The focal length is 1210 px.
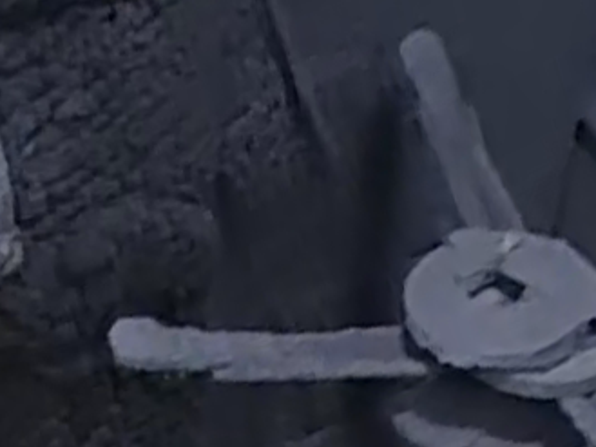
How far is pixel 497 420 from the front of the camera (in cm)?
106.7

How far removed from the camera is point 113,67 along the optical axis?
1.150 meters

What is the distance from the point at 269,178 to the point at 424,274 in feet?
0.970

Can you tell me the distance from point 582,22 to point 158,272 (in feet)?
2.150

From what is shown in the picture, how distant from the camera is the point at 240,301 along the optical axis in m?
1.391

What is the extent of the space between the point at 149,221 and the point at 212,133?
0.384 ft

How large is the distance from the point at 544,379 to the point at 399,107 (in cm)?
49.2

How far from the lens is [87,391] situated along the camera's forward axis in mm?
1406

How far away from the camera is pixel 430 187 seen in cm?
141.6

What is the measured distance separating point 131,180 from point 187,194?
78mm

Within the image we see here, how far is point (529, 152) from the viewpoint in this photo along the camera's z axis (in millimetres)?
1733

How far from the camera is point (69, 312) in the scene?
4.163 ft

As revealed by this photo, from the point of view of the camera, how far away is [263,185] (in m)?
1.333

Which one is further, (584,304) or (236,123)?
(236,123)

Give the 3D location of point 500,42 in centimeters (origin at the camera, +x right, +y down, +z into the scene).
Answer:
(25.7, -23.1, 157.1)

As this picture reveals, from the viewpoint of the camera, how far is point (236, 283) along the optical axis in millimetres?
1379

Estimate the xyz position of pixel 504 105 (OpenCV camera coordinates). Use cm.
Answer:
(27.6, -15.9, 166.1)

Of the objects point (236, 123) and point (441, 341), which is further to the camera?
point (236, 123)

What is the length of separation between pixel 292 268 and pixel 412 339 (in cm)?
39.5

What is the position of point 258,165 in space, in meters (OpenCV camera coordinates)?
(-0.044, -0.063, 1.319)
